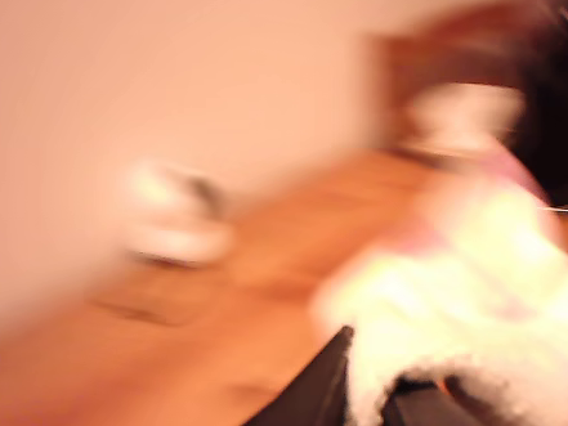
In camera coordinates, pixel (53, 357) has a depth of six hundred twenty-nine millimetres.
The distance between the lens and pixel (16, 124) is six hundred fifty-one millimetres.
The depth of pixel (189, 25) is seven hundred twenty-five millimetres.
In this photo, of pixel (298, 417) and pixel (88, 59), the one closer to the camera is pixel (298, 417).
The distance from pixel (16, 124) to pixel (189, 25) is two hundred twenty-seven millimetres.
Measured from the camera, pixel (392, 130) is nine hundred seventy-three millimetres away.
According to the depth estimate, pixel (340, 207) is seven hundred eighty-four millimetres from the camera.
